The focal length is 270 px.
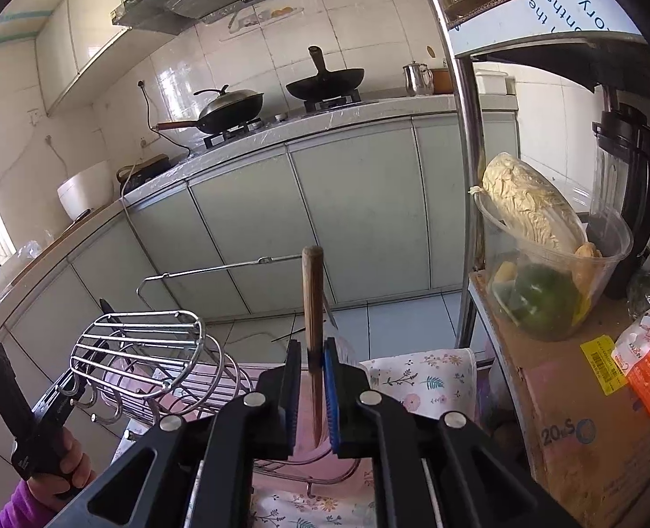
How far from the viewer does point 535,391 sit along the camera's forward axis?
0.712 feet

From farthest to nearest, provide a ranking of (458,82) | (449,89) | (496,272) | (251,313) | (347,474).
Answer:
(251,313) → (449,89) → (496,272) → (458,82) → (347,474)

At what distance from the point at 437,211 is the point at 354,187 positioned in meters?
0.29

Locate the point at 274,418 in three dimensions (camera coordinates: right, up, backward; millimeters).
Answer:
(-14, -45, -69)

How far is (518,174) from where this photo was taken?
274 millimetres

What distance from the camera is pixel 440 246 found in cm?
92.5

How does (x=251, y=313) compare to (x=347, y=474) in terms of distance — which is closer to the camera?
(x=347, y=474)

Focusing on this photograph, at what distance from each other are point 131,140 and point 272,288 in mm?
1327

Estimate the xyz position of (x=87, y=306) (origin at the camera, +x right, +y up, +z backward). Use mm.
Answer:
(-842, -136, -688)

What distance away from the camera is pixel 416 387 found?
293 millimetres

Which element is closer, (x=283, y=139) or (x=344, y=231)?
(x=283, y=139)

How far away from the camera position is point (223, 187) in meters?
0.86

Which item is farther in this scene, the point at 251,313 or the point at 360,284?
the point at 251,313

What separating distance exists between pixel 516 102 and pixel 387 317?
3.066ft

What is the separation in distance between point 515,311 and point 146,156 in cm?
183.5

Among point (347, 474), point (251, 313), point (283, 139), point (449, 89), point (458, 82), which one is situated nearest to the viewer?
point (347, 474)

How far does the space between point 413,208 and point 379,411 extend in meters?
0.86

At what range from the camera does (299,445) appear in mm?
138

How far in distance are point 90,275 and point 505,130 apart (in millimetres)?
1507

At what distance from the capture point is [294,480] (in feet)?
0.69

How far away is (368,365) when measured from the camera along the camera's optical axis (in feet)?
1.12

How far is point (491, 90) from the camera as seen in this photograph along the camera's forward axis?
1.926 ft

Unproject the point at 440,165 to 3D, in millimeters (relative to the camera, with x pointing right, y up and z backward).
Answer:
(362, 310, -761)
